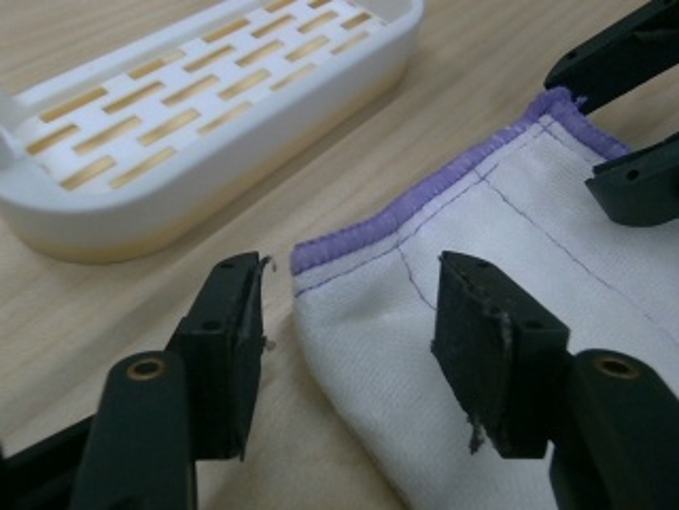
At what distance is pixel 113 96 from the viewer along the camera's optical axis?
143mm

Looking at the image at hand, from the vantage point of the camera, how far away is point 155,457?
50 mm

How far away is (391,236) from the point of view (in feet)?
0.421

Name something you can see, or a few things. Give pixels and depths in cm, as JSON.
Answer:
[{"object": "cloth", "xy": [520, 245], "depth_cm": 14.1}, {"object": "rack", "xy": [183, 117], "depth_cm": 14.3}]

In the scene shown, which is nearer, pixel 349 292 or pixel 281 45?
pixel 349 292

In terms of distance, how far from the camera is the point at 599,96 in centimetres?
17.2

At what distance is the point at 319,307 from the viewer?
0.102 meters

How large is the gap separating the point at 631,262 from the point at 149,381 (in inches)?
5.55

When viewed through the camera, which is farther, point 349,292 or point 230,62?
point 230,62

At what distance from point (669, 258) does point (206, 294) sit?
0.143m

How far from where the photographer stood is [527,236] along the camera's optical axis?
144 millimetres

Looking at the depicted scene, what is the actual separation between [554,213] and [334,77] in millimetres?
83

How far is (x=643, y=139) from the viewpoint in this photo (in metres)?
0.192

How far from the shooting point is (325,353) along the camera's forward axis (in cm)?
10.4

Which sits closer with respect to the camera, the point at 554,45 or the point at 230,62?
the point at 230,62

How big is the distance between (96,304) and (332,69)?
99 millimetres

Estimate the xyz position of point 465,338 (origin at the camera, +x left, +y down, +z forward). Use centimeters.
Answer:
(-2.3, 1.5, 8.6)

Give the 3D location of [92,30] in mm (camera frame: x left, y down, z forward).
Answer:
(99, -89, 177)
